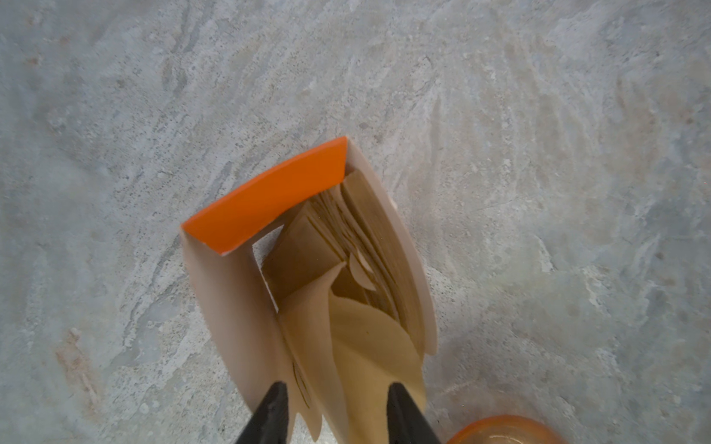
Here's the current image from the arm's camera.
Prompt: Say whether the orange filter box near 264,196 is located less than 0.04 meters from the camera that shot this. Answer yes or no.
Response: No.

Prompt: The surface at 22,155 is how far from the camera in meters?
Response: 0.19 meters.

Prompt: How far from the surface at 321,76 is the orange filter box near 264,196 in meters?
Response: 0.15 meters.

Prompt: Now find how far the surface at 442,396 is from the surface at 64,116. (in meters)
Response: 0.32 meters.

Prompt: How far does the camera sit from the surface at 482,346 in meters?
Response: 0.20 meters.

